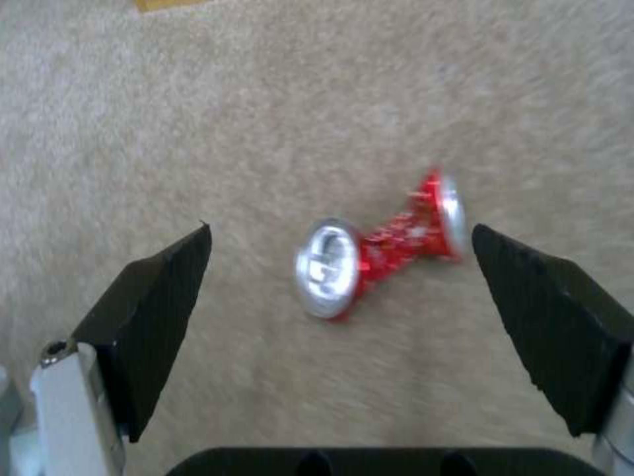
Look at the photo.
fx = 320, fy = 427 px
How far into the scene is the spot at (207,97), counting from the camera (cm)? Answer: 37.2 cm
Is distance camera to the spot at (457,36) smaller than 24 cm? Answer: no
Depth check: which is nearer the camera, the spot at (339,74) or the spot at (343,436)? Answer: the spot at (343,436)
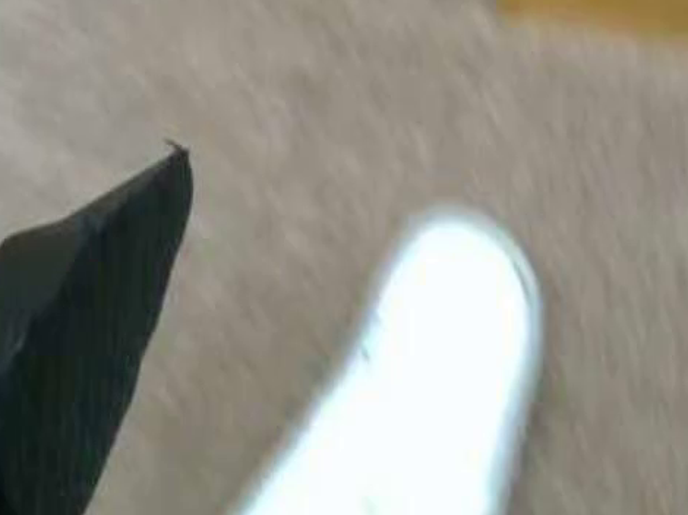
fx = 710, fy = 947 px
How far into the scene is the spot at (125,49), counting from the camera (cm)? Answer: 44.8 cm
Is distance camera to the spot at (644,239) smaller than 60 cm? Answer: yes
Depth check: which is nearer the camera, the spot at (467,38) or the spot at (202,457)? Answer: the spot at (202,457)
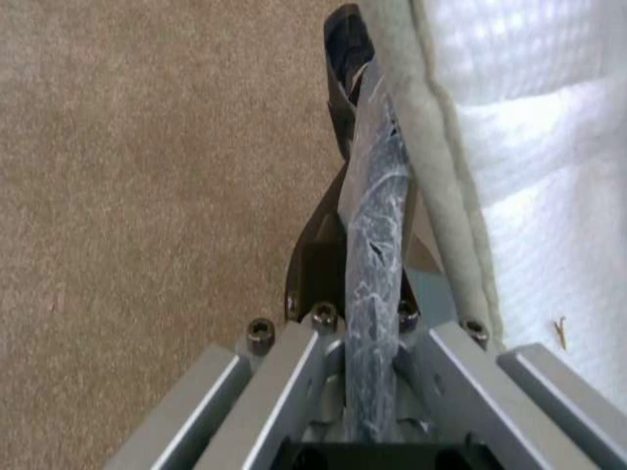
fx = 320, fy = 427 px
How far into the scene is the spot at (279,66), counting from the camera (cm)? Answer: 49.6 cm
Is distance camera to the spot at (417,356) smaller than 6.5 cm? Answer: no
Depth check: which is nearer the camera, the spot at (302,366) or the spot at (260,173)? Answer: the spot at (302,366)
